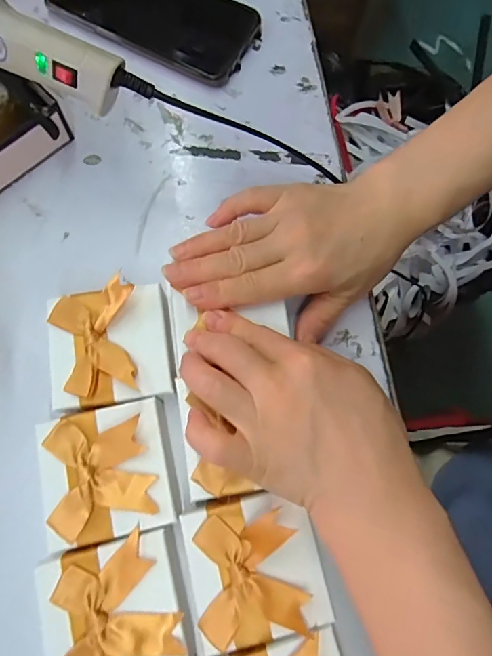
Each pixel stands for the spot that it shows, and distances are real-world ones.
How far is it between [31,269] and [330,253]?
0.20 m

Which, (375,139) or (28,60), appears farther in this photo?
(375,139)

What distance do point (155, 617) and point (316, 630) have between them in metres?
0.08

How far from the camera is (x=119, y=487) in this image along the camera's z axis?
0.25 metres

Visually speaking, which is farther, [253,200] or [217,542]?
[253,200]

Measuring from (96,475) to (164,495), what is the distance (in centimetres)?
3.8

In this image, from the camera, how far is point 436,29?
1.34 metres

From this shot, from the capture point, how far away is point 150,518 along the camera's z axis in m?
0.24

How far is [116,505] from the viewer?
24.4 centimetres

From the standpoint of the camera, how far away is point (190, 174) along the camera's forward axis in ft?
1.09

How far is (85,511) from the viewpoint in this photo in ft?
0.79

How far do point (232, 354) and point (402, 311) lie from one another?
42.1cm

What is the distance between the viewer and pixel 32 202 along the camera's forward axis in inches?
12.63

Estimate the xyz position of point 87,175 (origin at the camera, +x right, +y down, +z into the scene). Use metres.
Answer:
(-0.115, -0.110, 0.329)

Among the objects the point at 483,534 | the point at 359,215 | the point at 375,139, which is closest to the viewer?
the point at 359,215

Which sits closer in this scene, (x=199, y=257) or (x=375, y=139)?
(x=199, y=257)

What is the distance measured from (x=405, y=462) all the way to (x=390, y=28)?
4.569 feet

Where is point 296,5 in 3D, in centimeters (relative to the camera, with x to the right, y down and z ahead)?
(4.2, -26.6, 37.4)

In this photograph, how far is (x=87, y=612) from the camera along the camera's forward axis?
230mm

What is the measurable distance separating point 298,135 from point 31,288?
22.2 centimetres

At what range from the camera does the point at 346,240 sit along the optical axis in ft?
0.87

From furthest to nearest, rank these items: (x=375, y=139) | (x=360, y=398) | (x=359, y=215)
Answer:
(x=375, y=139) → (x=359, y=215) → (x=360, y=398)

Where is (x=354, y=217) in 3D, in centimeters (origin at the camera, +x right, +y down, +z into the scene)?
(6.4, -6.5, 26.8)
